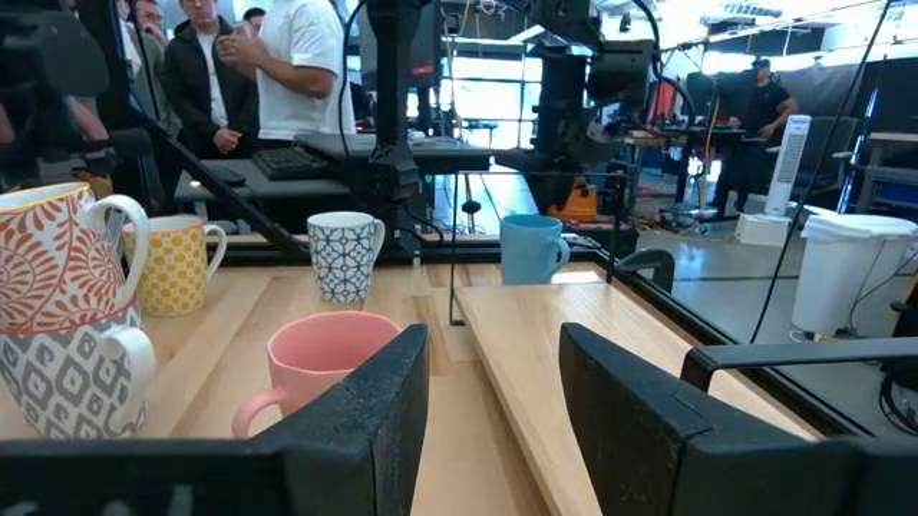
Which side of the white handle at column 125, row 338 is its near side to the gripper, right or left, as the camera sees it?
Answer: right
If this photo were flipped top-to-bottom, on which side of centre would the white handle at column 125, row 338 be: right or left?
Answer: left
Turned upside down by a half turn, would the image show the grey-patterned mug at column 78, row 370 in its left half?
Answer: no
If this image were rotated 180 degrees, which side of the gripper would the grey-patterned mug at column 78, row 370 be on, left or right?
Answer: right
